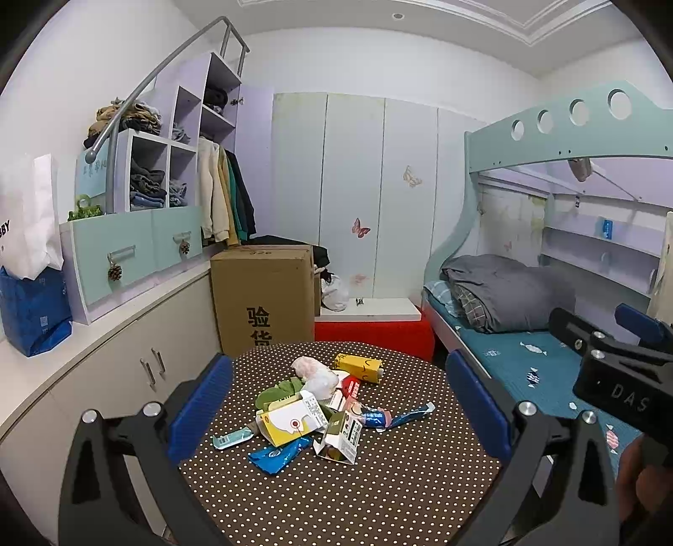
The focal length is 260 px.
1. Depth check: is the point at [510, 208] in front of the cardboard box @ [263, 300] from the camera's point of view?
no
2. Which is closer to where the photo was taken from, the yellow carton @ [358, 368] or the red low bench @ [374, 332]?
the yellow carton
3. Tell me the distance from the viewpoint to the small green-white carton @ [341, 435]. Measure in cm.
~31.7 cm
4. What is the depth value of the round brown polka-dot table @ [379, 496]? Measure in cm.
~24.6 cm
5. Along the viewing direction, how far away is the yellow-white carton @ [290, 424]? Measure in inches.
~13.1 in
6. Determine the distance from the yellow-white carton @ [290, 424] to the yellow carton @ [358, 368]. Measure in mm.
~187 mm
